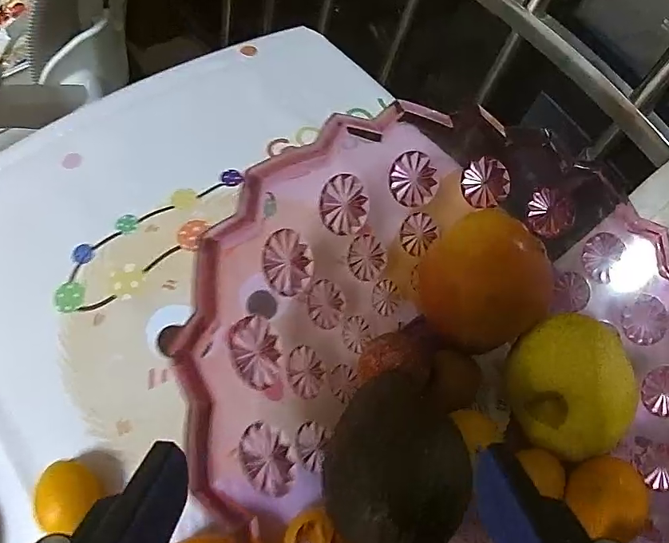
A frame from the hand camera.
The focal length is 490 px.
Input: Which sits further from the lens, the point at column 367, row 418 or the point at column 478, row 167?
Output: the point at column 478, row 167
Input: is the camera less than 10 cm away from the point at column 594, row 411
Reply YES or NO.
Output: NO
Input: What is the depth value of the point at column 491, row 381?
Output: 23.4 cm
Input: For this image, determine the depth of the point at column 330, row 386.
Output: 22.1 cm
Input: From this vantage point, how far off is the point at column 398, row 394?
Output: 17.9 cm
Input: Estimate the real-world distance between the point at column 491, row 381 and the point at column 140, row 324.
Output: 17.9 cm
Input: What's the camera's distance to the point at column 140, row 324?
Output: 23.4 cm
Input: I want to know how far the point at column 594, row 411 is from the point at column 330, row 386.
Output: 12.1 cm
